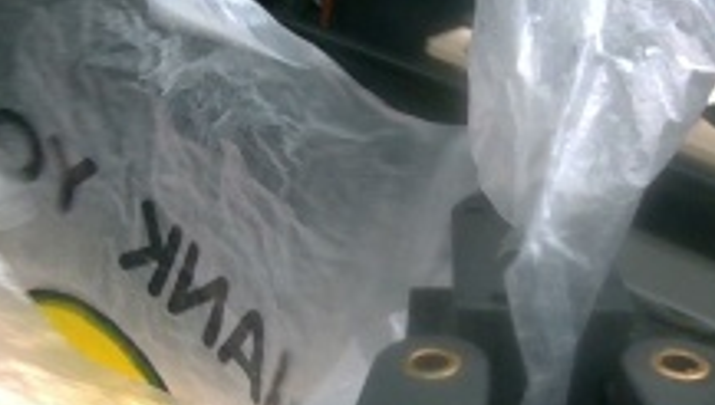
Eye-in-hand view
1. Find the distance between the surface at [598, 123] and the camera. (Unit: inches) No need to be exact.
From where the picture was taken, the surface at [598, 123] is about 3 in away.
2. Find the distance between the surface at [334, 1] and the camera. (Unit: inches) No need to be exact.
From where the picture was taken, the surface at [334, 1] is about 79 in away.
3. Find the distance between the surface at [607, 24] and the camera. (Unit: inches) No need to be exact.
From where the picture was taken, the surface at [607, 24] is about 3 in away.
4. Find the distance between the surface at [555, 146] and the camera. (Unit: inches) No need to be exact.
From where the picture was taken, the surface at [555, 146] is about 3 in away.
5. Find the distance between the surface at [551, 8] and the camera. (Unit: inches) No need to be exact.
From where the picture was taken, the surface at [551, 8] is about 3 in away.
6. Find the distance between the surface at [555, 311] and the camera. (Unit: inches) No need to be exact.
From where the picture was taken, the surface at [555, 311] is about 3 in away.
